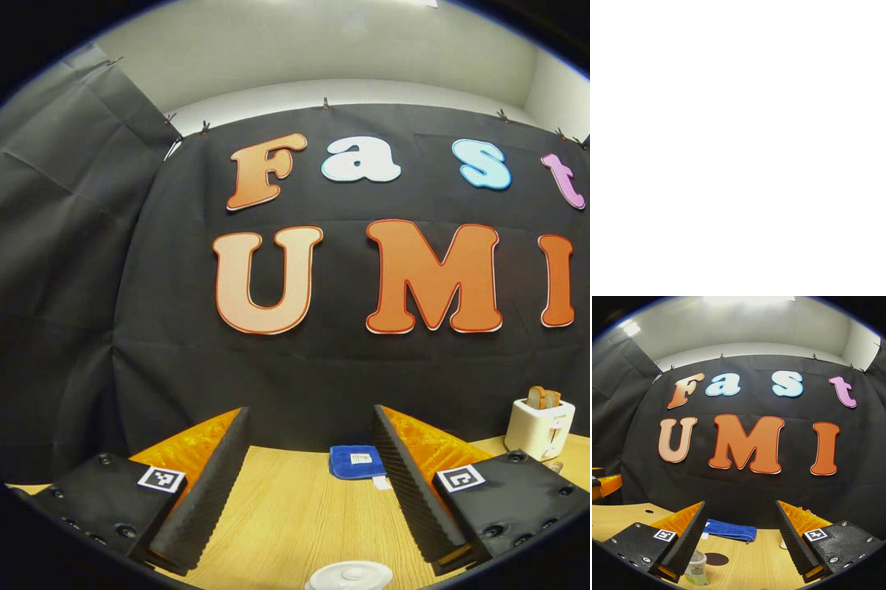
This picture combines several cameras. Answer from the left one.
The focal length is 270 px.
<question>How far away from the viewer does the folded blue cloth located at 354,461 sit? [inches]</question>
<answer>Estimated at 19.7 inches.</answer>
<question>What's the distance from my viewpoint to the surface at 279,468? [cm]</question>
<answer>The surface at 279,468 sits about 51.5 centimeters away.</answer>
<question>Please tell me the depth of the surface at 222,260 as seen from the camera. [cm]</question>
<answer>It's roughly 72.6 centimeters from the lens.</answer>
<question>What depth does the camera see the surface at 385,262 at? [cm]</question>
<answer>63.3 centimeters or so.</answer>
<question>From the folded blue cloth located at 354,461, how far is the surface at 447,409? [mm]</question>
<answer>I get 284 millimeters.</answer>
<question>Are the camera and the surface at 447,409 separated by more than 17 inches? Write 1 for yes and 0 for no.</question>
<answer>1</answer>
